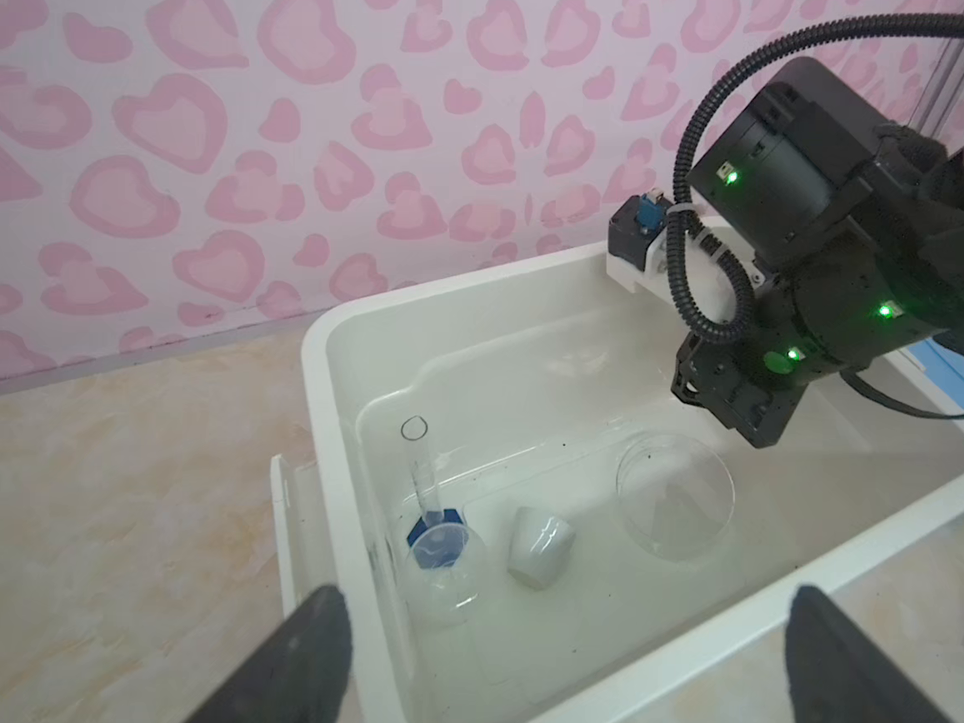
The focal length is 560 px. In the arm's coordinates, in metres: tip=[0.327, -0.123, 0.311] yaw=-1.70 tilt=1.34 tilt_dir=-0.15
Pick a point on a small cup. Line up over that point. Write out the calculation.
Small cup: at (541, 533)
Where the gripper would land: below the picture
Gap right in the picture ≈ 0.015 m
Gap up in the picture ≈ 0.171 m
Picture right, in the arm's axes = (cos(yaw), sin(yaw)) = (cos(-1.70), sin(-1.70)) = (-0.129, -0.992)
Picture up, in the arm's axes = (-sin(yaw), cos(yaw)) = (0.992, -0.129)
Move = gap right × picture right + gap up × picture up = 0.015 × (-0.129, -0.992) + 0.171 × (0.992, -0.129) = (0.168, -0.037) m
New position = tip + move = (0.327, -0.123) + (0.168, -0.037) = (0.495, -0.160) m
Length of the move = √(0.168² + (-0.037)²) = 0.172 m
Already lined up (within 0.02 m)? 0.172 ≥ 0.02, so no
